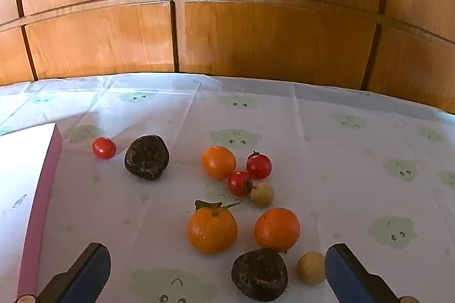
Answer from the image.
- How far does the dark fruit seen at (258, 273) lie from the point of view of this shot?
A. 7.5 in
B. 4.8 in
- A
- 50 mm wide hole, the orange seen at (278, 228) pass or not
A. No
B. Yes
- B
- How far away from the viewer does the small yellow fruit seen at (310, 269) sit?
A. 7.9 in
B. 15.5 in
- A
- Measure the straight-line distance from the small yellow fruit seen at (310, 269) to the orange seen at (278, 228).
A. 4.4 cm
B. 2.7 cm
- A
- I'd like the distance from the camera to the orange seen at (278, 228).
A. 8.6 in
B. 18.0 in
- A
